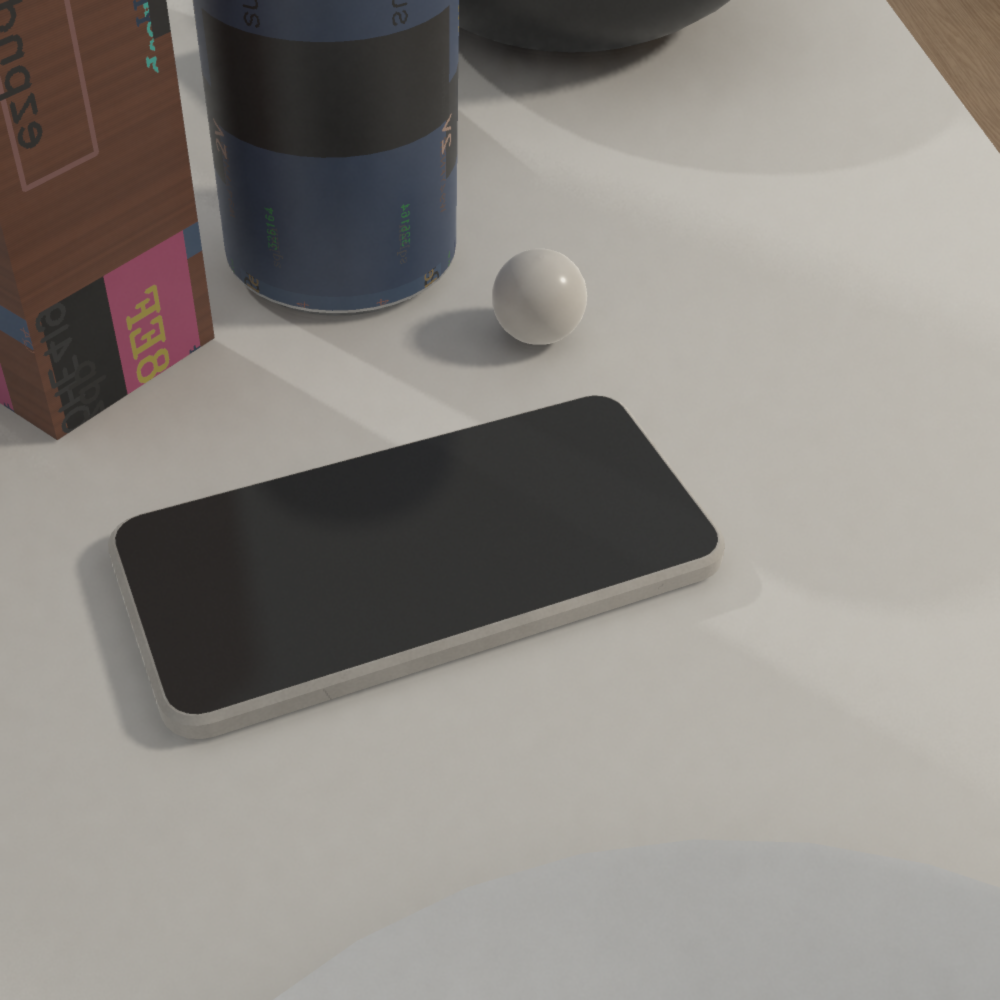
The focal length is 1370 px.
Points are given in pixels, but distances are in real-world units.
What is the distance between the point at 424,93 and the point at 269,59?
0.04 m

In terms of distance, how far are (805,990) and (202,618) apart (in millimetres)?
157

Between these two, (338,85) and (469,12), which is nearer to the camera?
(338,85)

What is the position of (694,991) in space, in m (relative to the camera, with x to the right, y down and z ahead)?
(0.037, 0.092, 0.257)

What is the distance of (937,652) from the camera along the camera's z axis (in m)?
0.33

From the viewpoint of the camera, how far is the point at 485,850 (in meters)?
0.29

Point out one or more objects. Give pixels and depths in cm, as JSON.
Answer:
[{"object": "phone", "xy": [402, 561], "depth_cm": 33.9}]

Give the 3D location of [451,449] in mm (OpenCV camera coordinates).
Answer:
(-13, -14, 369)

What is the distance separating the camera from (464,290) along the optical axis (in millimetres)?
434

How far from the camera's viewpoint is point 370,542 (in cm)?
34.3

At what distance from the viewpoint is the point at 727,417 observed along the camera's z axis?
0.39m

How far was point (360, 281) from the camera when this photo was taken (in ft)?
1.34

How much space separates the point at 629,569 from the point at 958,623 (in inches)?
3.28

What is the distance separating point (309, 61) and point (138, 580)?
14.2 centimetres

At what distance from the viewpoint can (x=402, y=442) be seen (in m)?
0.38

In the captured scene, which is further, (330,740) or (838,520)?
(838,520)

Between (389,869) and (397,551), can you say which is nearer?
(389,869)

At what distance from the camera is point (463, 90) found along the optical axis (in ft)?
1.73
